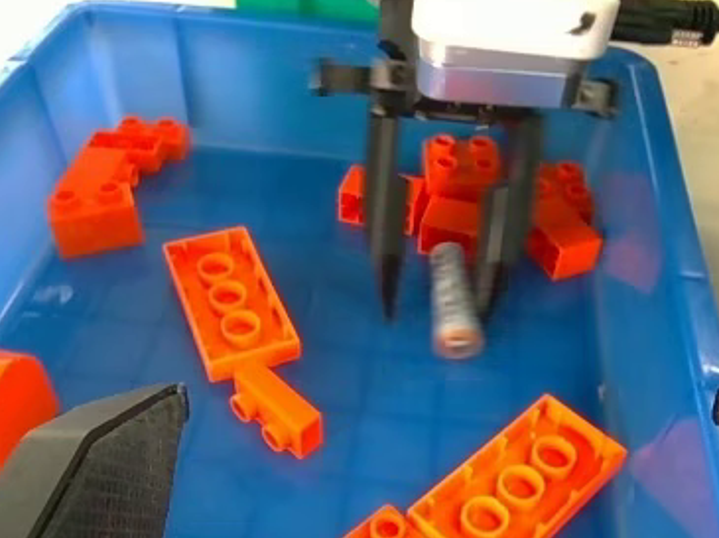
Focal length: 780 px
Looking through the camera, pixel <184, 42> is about 0.322 m away.
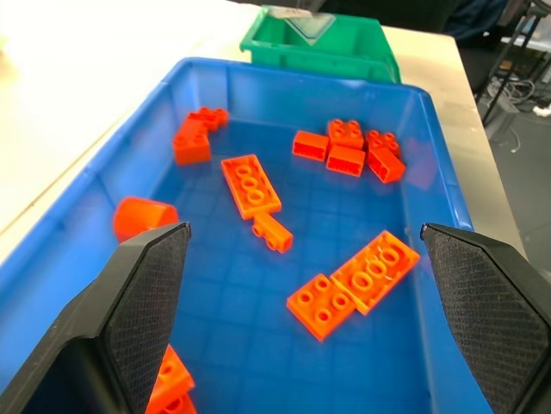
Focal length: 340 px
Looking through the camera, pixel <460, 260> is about 0.081 m away.
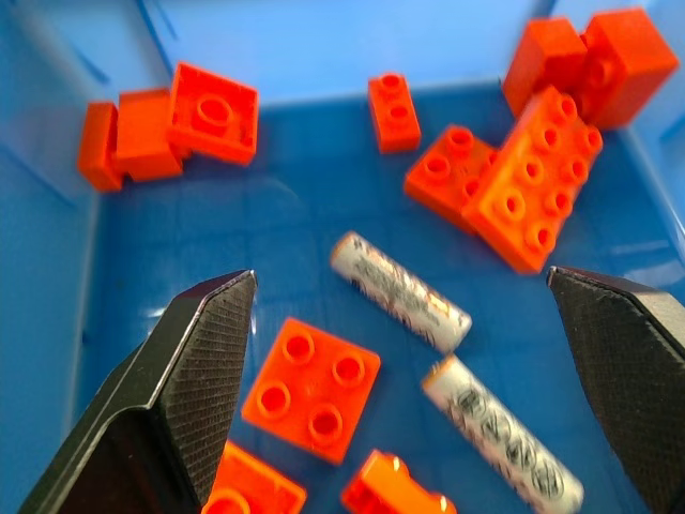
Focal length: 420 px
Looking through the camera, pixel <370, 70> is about 0.180 m away.
